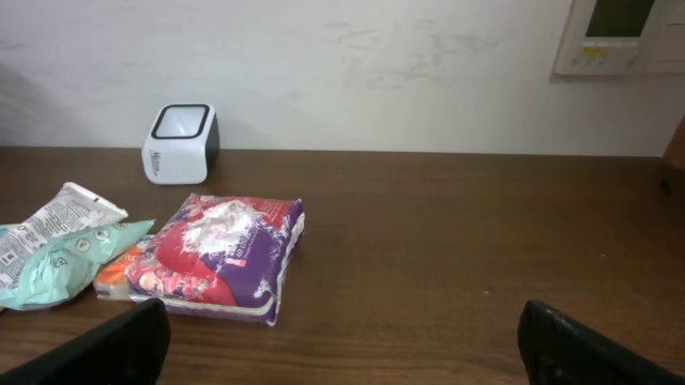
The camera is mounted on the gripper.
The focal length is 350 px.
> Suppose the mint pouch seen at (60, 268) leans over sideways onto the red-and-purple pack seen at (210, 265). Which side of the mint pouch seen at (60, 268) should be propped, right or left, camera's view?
right
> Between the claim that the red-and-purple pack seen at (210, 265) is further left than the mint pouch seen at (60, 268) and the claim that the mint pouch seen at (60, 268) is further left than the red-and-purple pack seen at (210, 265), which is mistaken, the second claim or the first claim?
the first claim
